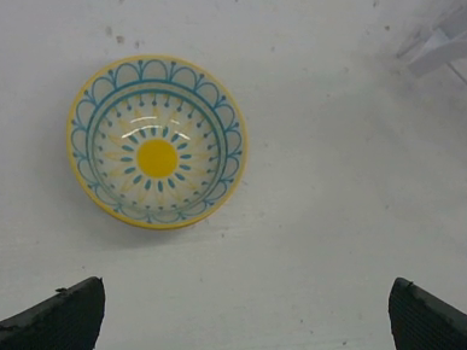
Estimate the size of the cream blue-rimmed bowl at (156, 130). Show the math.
Actual size ≈ 12.0 cm
Opposite edges: (68, 142), (246, 142)
Size in pixels = 246 - 68 = 178 px
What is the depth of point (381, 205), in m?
0.45
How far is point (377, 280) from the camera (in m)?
0.44
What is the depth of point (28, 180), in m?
0.35
